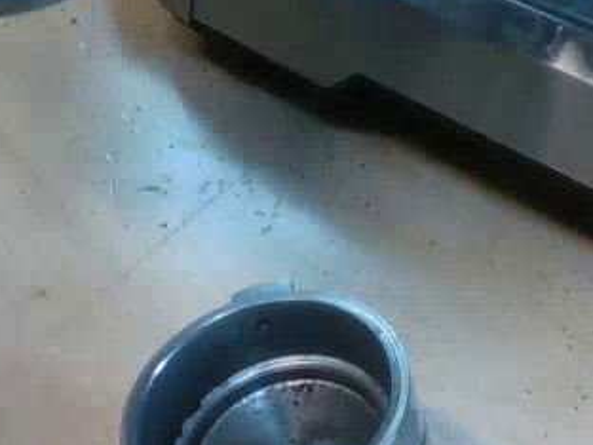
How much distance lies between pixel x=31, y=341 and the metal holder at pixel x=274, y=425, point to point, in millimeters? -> 78mm
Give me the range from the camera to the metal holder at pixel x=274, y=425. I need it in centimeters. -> 25.3cm
